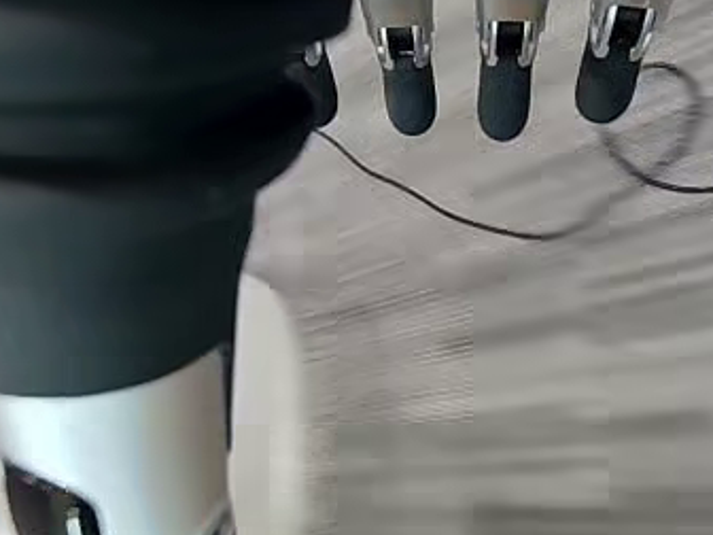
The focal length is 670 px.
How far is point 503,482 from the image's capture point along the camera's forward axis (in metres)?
0.72

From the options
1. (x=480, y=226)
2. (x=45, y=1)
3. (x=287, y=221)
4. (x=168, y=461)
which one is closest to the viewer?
(x=45, y=1)

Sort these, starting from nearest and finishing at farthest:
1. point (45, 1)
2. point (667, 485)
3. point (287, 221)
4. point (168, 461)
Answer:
point (45, 1) → point (168, 461) → point (667, 485) → point (287, 221)

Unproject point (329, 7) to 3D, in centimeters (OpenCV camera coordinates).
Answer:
(-0.2, -2.4, 6.2)

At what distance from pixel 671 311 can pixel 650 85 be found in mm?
228

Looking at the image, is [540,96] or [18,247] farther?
[540,96]

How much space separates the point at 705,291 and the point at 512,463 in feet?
0.92

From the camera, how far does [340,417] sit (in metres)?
0.94

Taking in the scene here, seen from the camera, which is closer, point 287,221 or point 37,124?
point 37,124

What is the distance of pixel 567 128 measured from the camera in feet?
2.34

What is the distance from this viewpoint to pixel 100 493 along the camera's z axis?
0.07 metres

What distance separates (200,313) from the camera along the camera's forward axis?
0.06 meters

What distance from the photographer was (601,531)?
0.63 m

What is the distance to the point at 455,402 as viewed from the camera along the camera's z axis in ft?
2.59

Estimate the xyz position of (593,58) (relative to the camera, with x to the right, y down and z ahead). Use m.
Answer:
(0.063, -0.055, 0.172)

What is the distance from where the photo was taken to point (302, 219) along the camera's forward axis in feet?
3.50

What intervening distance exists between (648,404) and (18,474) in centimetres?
64.0

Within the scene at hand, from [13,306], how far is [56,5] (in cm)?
2.3

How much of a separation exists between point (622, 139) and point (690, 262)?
0.491 feet

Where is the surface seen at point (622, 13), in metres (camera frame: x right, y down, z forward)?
(0.062, -0.059, 0.151)

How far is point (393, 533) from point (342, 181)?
1.626 ft

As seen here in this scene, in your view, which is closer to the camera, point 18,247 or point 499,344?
point 18,247

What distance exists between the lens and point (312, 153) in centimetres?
106.7
